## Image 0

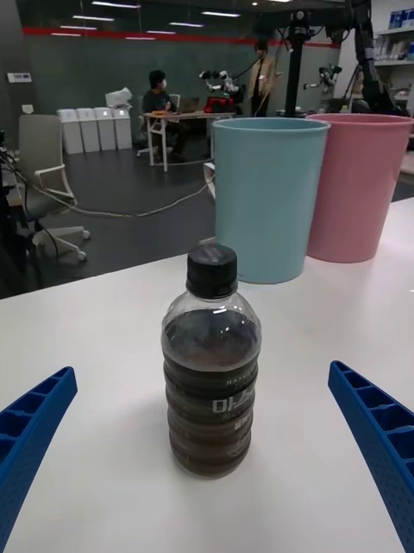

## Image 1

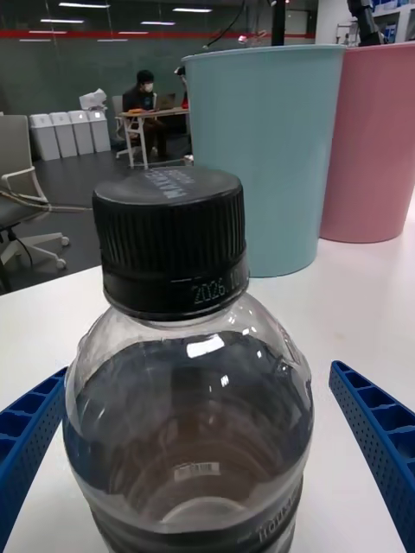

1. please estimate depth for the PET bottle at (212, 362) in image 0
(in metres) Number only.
0.205
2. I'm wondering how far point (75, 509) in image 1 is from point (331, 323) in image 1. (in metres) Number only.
0.240
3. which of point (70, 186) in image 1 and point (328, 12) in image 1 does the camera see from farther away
point (328, 12) in image 1
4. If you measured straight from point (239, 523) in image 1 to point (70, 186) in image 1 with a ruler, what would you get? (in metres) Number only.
4.615
